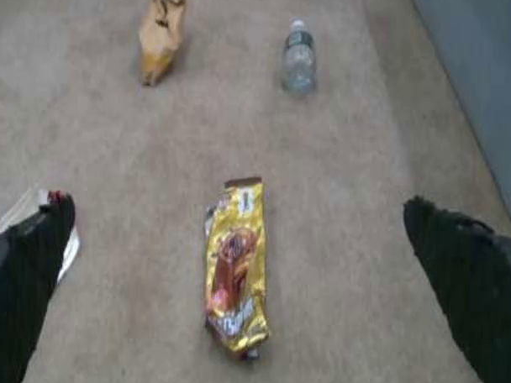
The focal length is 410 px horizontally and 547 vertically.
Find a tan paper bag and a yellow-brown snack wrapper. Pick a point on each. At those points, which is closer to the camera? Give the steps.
Tan paper bag: pixel (160, 35), depth ≈ 74.2 cm
Yellow-brown snack wrapper: pixel (236, 264), depth ≈ 45.9 cm
Comparison: 45.9 < 74.2
Answer: yellow-brown snack wrapper
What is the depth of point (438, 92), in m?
0.700
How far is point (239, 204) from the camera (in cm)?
51.1
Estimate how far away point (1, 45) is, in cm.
84.4
